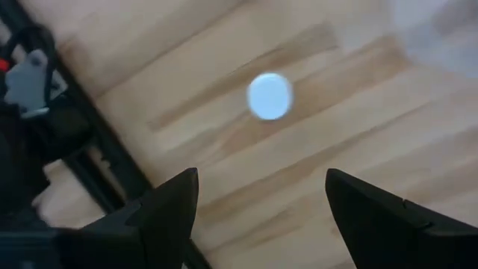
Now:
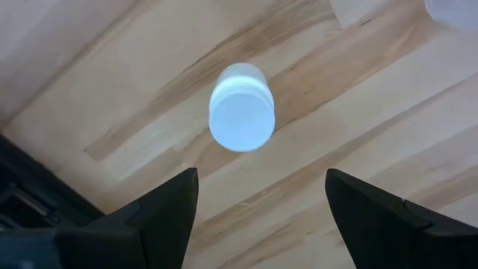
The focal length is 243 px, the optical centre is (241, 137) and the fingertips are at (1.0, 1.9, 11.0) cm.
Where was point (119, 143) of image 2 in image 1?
[173, 120]
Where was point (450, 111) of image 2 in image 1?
[422, 126]
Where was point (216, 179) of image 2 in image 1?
[238, 159]
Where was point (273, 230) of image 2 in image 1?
[277, 212]
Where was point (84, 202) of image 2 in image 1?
[135, 166]
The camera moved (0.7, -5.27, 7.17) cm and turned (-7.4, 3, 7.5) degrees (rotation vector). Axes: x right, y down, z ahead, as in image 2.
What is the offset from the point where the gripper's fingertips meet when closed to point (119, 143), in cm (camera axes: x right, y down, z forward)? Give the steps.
In image 1: (173, 120)
Lens distortion: small
With the camera's turn undone = (173, 120) rotated by (7.4, -3, -7.5) degrees = (154, 98)
Shift in y = 98 − 143 = -45 px
Pixels from centre = 98 − 137 = -39 px
Depth = (focal length × move down − pixels from centre × move ahead) ÷ shift = (243 × (-5.27) − (-39) × 7.17) ÷ (-45) = (-1280.61 − (-279.63)) ÷ (-45) = -1000.98 ÷ (-45) = 22.2 cm
Right of the camera = (x − centre x) × depth ÷ focal length = (119 − 241) × 22.2 ÷ 243 = -11.1 cm
Down from the camera = (y − centre y) × depth ÷ focal length = (143 − 137) × 22.2 ÷ 243 = 0.5 cm
Offset = (right, down, depth) − fingertips = (-11.1, 0.5, 22.2) − (1.0, 1.9, 11.0) = (-12.1, -1.4, 11.2) cm
Between the fingers? no
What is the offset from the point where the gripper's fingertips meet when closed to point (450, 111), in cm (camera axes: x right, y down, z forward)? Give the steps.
In image 1: (422, 126)
Lens distortion: small
With the camera's turn undone = (422, 126) rotated by (7.4, -3, -7.5) degrees = (401, 73)
Shift in x = 401 − 450 = -49 px
Pixels from centre = 401 − 241 = 160 px
Depth = (focal length × move right − pixels from centre × move ahead) ÷ shift = (243 × 0.7 − 160 × 7.17) ÷ (-49) = (170.1 − 1147.2) ÷ (-49) = -977.1 ÷ (-49) = 19.9 cm
Right of the camera ≈ 17.4 cm
Down from the camera ≈ -2.1 cm
Offset = (right, down, depth) − fingertips = (17.4, -2.1, 19.9) − (1.0, 1.9, 11.0) = (16.4, -4.0, 8.9) cm
Between the fingers? no
